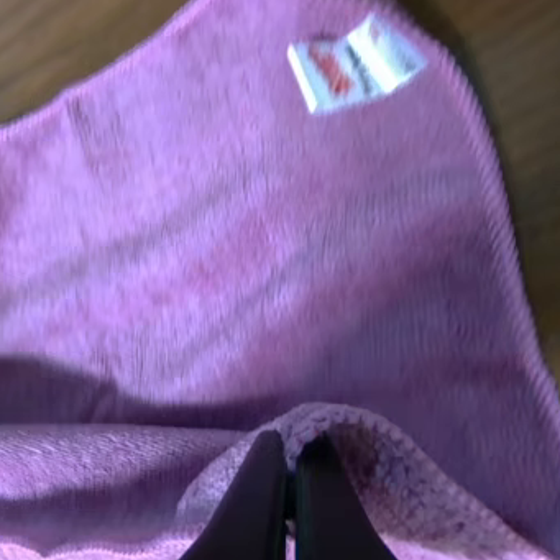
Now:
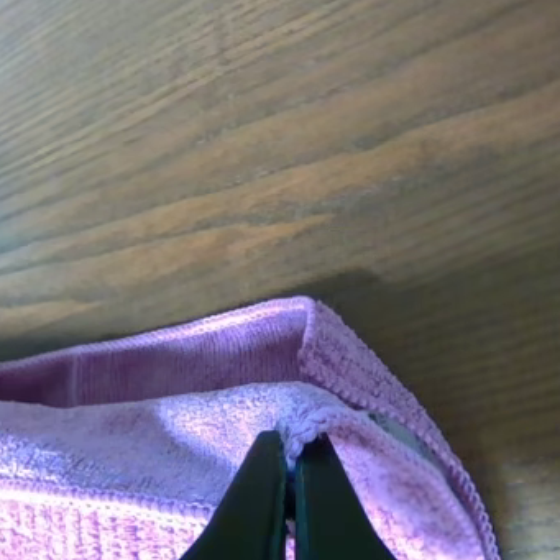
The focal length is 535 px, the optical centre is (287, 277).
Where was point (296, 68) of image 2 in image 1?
out of view
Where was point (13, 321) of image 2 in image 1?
[7, 101]
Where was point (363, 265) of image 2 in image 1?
out of view
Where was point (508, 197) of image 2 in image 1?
out of view
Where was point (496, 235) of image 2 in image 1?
out of view
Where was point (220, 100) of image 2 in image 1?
out of view
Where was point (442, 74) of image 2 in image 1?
out of view
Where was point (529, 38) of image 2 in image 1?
out of view
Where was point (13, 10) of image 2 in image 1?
out of view
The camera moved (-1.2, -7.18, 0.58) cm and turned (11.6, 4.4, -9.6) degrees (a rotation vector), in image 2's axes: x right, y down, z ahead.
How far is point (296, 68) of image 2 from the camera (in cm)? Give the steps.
In image 1: out of view, so can't triangulate
Depth: about 20.4 cm
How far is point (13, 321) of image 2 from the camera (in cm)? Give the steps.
In image 1: (7, 101)
Lens distortion: small
With the camera's turn undone = (7, 101) rotated by (-11.6, -4.4, 9.6) degrees = (-6, 164)
Parallax in y = 164 - 321 = -157 px
Pixels from centre = 164 - 277 = -113 px
Depth = (focal length * move down - pixels from centre * move ahead) / parallax = (535 * (-7.18) - (-113) * 0.58) / (-157) = (-3841.3 - (-65.54)) / (-157) = -3775.76 / (-157) = 24.0 cm
